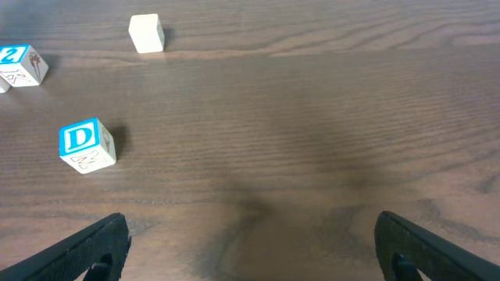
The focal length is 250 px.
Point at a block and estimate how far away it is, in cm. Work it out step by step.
Position in the image: (87, 152)
Edges: (78, 123), (94, 170)
Apparent span = sqrt((94 - 78)**2 + (170 - 123)**2) = 50 px
Real span ~ 4.1 cm
Depth = focal length * real span / apparent span = 250 * 4.1 / 50 = 20.5 cm
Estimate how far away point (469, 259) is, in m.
0.06
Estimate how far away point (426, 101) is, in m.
0.25
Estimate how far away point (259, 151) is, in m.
0.22
